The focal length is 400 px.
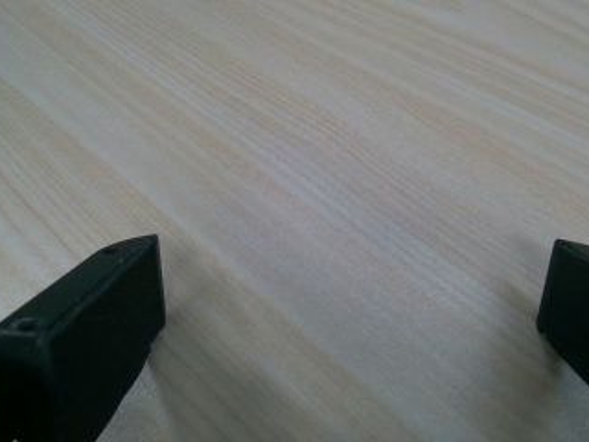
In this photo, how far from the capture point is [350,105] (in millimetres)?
130

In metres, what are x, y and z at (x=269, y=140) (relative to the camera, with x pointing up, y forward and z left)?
(0.025, 0.124, 0.008)

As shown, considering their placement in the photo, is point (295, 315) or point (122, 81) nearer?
point (295, 315)

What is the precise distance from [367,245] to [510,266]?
38mm

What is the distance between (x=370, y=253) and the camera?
106 millimetres

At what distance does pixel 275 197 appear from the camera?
0.115 meters

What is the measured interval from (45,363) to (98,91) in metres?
0.112

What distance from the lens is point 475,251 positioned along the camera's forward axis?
105 millimetres

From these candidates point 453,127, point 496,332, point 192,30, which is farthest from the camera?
point 192,30

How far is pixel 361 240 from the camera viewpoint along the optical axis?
10.8 centimetres

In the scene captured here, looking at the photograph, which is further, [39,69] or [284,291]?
[39,69]

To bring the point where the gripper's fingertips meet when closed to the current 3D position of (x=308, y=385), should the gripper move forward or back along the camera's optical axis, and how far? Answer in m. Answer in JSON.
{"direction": "back", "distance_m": 0.020}

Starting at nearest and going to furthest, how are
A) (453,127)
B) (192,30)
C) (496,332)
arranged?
(496,332)
(453,127)
(192,30)

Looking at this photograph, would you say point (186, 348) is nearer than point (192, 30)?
Yes

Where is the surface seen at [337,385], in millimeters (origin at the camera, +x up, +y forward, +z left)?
(-38, 91, -10)

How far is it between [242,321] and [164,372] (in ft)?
0.069

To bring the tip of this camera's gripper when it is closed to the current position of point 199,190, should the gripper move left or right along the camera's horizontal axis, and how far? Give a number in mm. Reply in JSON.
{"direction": "left", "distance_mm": 41}

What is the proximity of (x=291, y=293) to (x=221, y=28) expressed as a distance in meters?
0.105

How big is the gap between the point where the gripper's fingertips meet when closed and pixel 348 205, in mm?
11

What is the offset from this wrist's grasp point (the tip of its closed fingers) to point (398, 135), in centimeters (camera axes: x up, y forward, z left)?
(3.3, 1.2, -1.9)

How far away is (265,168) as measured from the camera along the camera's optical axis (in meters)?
0.120

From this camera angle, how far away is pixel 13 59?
0.145 metres

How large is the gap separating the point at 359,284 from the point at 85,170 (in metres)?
0.088

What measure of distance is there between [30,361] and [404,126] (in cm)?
11.1

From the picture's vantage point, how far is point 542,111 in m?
0.126

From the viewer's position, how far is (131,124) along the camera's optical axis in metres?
0.130

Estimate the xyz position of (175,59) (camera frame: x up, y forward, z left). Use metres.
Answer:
(0.057, 0.142, 0.042)
